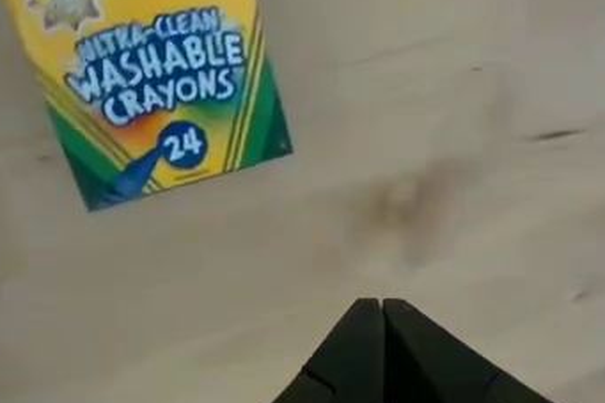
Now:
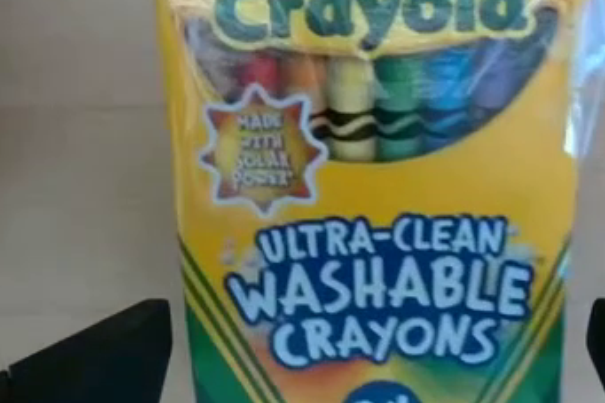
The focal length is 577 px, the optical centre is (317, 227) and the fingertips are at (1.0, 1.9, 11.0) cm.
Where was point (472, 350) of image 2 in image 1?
[221, 90]
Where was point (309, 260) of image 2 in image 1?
[110, 55]
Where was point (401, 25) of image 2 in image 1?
out of view
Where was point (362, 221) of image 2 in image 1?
[135, 24]
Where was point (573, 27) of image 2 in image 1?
out of view
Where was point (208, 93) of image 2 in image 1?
out of view
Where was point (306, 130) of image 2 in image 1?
out of view
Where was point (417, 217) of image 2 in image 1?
[166, 15]
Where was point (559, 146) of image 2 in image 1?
out of view
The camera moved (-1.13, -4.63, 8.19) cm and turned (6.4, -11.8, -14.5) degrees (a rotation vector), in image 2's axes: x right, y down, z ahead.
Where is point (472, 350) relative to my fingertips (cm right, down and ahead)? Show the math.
Same point in image 1: (221, 90)
Lens distortion: small
Without the rotation = (221, 90) rotated by (-6.4, 11.8, 14.5) degrees = (369, 153)
Parallax in y = 153 − 350 = -197 px
Pixels from centre = 153 − 227 = -74 px
Depth = (focal length × move down − pixels from centre × move ahead) / parallax = (577 × (-4.63) − (-74) × 8.19) / (-197) = (-2671.51 − (-606.06)) / (-197) = -2065.45 / (-197) = 10.5 cm
Right of the camera = (x − centre x) × depth / focal length = (472 − 317) × 10.5 / 577 = 2.8 cm
Down from the camera = (y − centre y) × depth / focal length = (350 − 227) × 10.5 / 577 = 2.2 cm
From the fingertips = (right, down, depth) − fingertips = (2.8, 2.2, 10.5) − (1.0, 1.9, 11.0) = (1.8, 0.3, -0.5) cm
If I closed now, would that point be between the fingertips? yes
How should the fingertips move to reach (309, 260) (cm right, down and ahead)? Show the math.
Same point in image 1: (110, 55)
Lens distortion: small
Without the rotation = (110, 55) rotated by (-6.4, 11.8, 14.5) degrees = (277, 100)
Parallax in y = 100 − 260 = -160 px
Pixels from centre = 100 − 227 = -127 px
Depth = (focal length × move down − pixels from centre × move ahead) / parallax = (577 × (-4.63) − (-127) × 8.19) / (-160) = (-2671.51 − (-1040.13)) / (-160) = -1631.38 / (-160) = 10.2 cm
Right of the camera = (x − centre x) × depth / focal length = (309 − 317) × 10.2 / 577 = -0.1 cm
Down from the camera = (y − centre y) × depth / focal length = (260 − 227) × 10.2 / 577 = 0.6 cm
From the fingertips = (right, down, depth) − fingertips = (-0.1, 0.6, 10.2) − (1.0, 1.9, 11.0) = (-1.1, -1.3, -0.8) cm
If I closed now, would that point be between the fingertips? maybe
